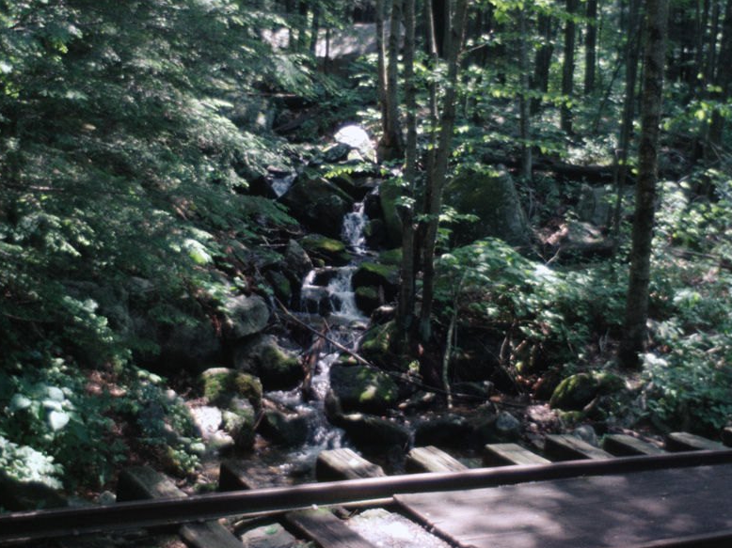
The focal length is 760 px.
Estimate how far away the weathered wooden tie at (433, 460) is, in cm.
523.4
